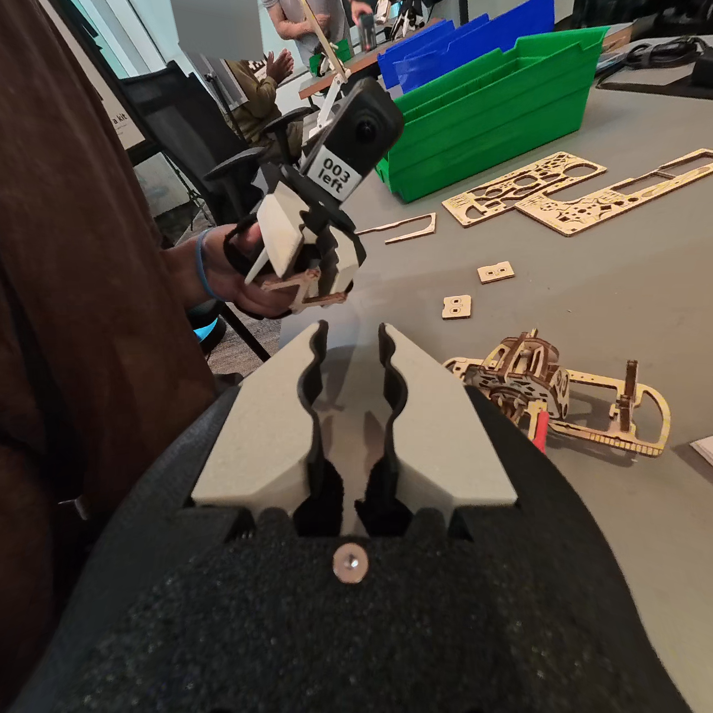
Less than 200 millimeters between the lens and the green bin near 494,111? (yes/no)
No.
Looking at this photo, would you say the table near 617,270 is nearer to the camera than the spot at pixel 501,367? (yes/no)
No.
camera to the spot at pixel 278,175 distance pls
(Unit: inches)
Approximately 8.4 inches.
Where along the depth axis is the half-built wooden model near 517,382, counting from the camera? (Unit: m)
Roughly 0.164 meters.
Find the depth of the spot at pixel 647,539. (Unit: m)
I'd estimate 0.141 meters.
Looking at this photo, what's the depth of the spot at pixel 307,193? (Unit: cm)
Roughly 22.1 centimeters.
